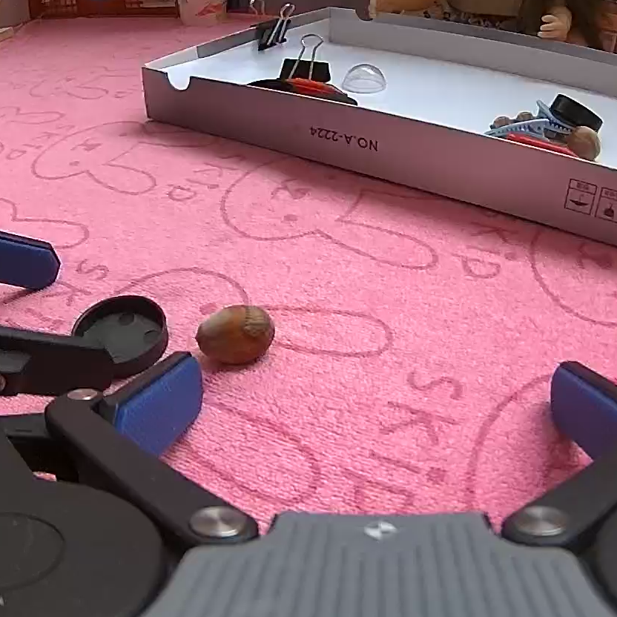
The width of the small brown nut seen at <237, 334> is 24 mm.
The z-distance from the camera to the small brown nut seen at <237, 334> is 161 mm.
